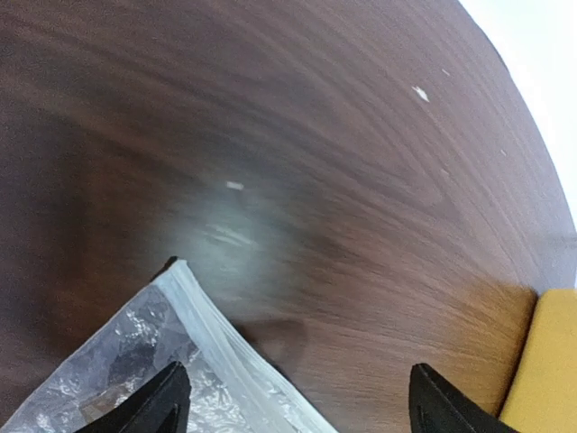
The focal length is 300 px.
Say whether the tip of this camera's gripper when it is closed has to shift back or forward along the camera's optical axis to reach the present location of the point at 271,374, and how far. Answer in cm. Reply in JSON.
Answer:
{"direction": "forward", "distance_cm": 2.9}

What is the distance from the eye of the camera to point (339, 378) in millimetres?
142

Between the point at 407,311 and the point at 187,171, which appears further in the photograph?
the point at 407,311

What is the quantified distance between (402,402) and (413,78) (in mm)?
213

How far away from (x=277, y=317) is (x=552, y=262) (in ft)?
1.553

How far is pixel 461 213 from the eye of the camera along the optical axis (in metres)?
0.195

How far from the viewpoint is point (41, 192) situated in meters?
0.078

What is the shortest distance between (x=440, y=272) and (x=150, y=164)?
0.581 ft

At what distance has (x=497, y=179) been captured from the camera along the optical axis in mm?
231

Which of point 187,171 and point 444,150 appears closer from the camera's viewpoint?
point 187,171

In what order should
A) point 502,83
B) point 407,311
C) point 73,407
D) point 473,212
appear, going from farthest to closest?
point 502,83 → point 473,212 → point 407,311 → point 73,407

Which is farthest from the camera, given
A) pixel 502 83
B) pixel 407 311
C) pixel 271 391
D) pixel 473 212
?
pixel 502 83

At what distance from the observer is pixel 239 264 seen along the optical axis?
116 mm

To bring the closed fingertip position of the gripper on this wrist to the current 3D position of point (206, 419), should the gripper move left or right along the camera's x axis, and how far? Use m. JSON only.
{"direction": "left", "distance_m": 0.038}

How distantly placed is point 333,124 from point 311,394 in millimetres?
131

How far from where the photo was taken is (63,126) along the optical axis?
81mm

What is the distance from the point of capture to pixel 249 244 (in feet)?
0.387

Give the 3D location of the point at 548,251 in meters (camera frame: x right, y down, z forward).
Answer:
(0.374, 0.038, 0.341)

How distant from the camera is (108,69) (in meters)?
0.088

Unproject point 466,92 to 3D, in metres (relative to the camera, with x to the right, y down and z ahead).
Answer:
(0.141, -0.110, 0.207)

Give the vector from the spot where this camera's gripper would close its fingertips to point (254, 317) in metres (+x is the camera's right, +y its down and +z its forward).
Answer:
(-0.018, -0.016, 0.026)

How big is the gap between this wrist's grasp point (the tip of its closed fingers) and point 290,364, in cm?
3.6

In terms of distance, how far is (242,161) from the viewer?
116 mm

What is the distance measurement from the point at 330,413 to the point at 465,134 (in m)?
0.213

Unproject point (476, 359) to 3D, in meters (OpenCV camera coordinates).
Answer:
(0.162, 0.120, 0.222)

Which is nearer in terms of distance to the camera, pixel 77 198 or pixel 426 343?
pixel 77 198

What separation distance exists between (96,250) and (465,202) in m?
0.224
